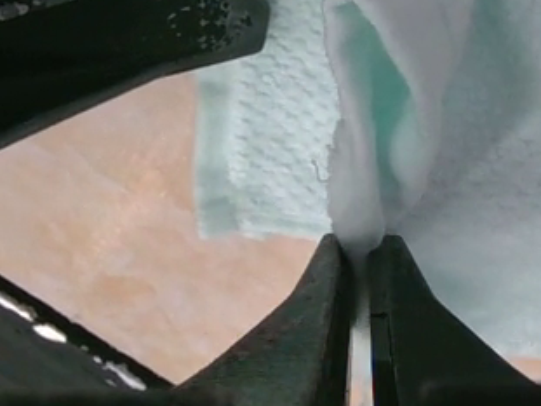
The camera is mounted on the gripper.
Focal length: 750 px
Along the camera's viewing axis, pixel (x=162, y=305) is 26.4 cm out.
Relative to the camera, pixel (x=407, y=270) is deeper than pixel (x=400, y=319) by 2.1 cm.
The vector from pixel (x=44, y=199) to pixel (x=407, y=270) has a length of 15.9 cm.
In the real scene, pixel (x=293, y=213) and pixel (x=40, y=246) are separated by 10.0 cm, point to point.
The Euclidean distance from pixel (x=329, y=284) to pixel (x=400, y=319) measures 1.7 cm.
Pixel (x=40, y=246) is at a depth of 26.4 cm.
